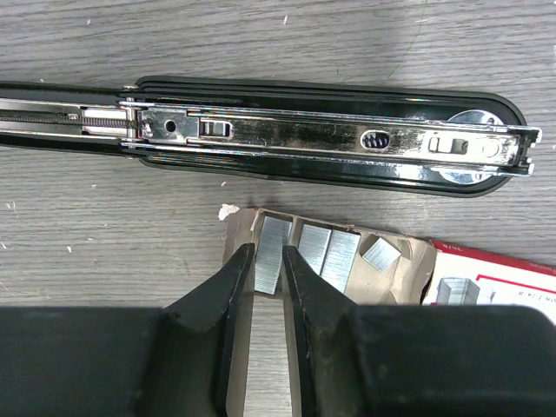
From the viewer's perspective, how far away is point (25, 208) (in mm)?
163

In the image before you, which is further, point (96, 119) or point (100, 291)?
point (100, 291)

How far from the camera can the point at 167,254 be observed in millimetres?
164

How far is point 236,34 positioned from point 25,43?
0.090 metres

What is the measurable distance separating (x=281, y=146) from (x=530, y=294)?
122mm

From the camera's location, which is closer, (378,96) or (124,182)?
(378,96)

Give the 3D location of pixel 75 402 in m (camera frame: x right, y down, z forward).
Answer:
(-0.017, 0.017, 0.030)

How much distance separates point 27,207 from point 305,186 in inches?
5.26

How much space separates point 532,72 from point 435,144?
58 mm

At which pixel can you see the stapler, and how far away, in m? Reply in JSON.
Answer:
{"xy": [330, 139], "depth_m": 0.116}

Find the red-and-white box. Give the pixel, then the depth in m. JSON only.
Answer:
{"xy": [495, 287], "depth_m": 0.142}

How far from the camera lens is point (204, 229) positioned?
6.26 inches

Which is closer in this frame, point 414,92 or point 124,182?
point 414,92

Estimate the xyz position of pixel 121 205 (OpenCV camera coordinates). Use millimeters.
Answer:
(-71, -3, 159)

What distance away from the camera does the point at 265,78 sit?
13.8 centimetres

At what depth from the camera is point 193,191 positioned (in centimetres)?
15.4

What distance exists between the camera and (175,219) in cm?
15.9

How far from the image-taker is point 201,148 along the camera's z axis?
120 millimetres

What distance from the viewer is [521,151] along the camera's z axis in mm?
110
